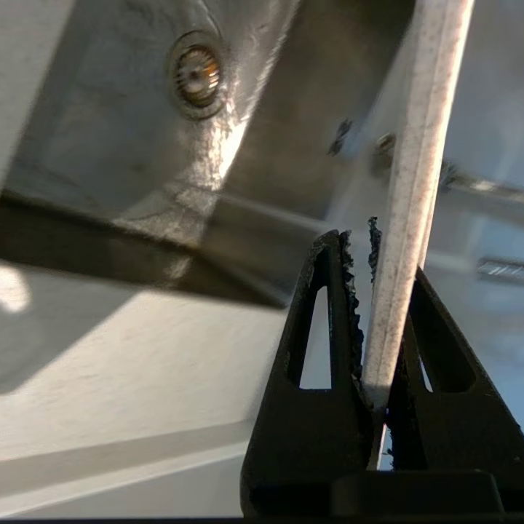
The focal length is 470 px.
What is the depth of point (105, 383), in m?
0.426
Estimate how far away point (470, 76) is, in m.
0.682
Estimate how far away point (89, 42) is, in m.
0.504
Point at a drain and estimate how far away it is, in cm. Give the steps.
Position in the image: (194, 59)
Edges: (191, 32), (200, 118)
Apparent size = √((200 − 191)² + (118 − 32)²) = 86 px
Physical size ≈ 11.0 cm
Distance from the camera = focal length × physical size ÷ apparent size = 470 × 11.0 ÷ 86 = 60.1 cm
